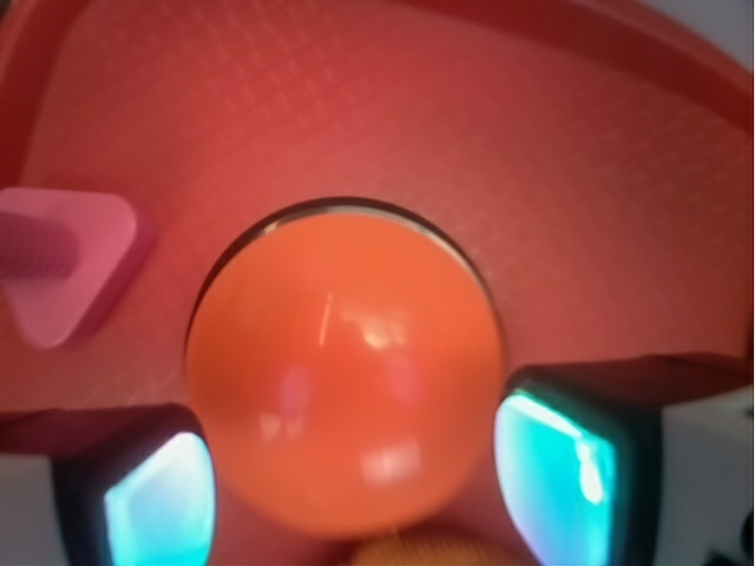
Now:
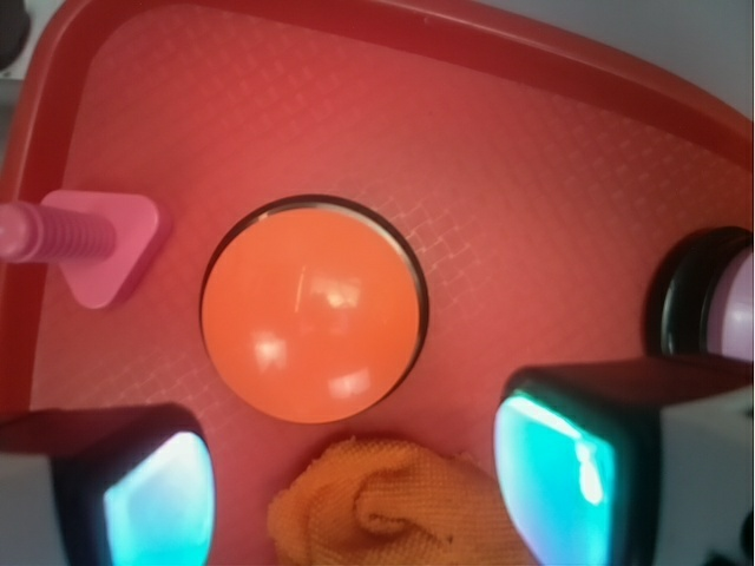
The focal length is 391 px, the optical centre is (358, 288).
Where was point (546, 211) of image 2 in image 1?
[644, 225]
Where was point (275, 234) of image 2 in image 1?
[295, 247]
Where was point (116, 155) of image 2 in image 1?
[88, 144]
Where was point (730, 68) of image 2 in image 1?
out of view
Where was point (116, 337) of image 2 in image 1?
[79, 382]
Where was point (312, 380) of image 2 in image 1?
[345, 464]
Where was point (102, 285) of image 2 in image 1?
[58, 315]
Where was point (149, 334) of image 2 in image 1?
[121, 379]
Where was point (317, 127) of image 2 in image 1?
[351, 111]
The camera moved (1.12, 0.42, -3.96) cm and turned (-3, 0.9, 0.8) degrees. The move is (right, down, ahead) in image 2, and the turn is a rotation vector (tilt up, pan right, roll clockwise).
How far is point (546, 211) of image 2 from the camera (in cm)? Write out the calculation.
Match in image 1: (644, 225)
Lens distortion: too large to triangulate
Depth ≈ 15.8 cm
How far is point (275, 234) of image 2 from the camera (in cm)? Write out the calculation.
Match in image 1: (295, 247)
Lens distortion: small
Without the rotation = (295, 247) rotated by (3, -0.9, -0.8) degrees = (288, 227)
Shift in x = 288 - 275 = 13 px
Pixels from centre = 288 - 358 = -70 px
Depth = (focal length · move right - pixels from centre · move ahead) / shift = (391 · 1.12 - (-70) · (-3.96)) / 13 = (437.92 - 277.2) / 13 = 160.72 / 13 = 12.4 cm
